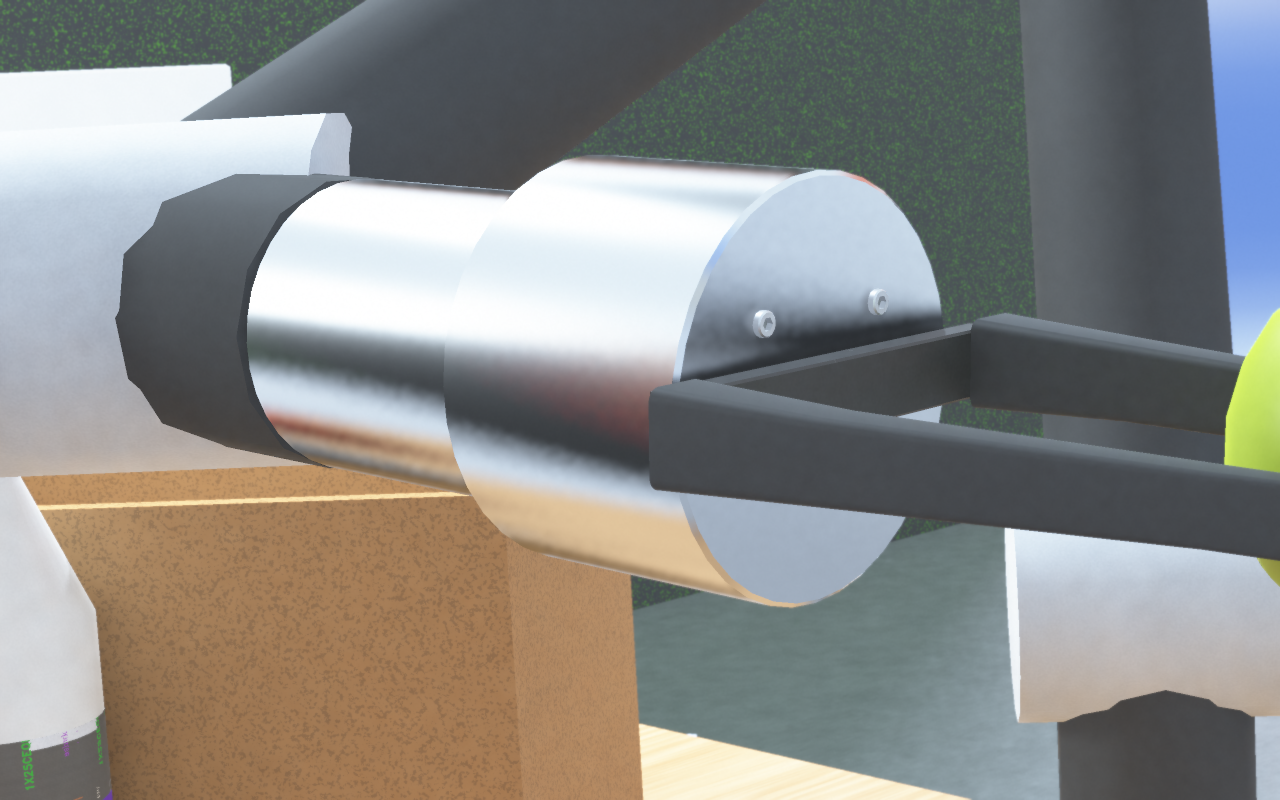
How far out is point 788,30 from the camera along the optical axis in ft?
17.33

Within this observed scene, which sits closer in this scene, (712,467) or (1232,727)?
(712,467)

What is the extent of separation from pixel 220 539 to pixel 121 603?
4.7 cm

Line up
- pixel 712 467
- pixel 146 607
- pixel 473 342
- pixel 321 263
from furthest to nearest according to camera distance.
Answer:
pixel 146 607
pixel 321 263
pixel 473 342
pixel 712 467

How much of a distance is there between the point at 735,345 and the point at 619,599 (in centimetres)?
72.6

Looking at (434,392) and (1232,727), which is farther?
(1232,727)

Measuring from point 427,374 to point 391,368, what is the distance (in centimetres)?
1.1

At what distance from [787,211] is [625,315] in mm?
35

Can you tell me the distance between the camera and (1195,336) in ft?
2.58

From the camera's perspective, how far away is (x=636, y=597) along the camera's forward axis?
5.05 m

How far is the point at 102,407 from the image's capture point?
0.55m

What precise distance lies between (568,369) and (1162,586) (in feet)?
1.23

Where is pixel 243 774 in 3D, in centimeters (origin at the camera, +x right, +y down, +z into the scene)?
(-14.9, 14.1, 90.3)

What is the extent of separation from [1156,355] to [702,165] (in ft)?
0.30

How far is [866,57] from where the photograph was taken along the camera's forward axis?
546.9 centimetres

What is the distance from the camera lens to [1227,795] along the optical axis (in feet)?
2.56

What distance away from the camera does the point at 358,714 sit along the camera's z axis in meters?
0.89

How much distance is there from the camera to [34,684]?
83.9 centimetres

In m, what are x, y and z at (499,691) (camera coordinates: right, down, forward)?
(-0.052, 0.108, 0.885)

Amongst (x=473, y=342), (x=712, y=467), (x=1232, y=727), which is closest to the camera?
(x=712, y=467)

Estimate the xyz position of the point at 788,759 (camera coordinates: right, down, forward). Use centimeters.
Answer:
(8.0, 19.4, 129.5)

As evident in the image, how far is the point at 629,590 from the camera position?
1176mm
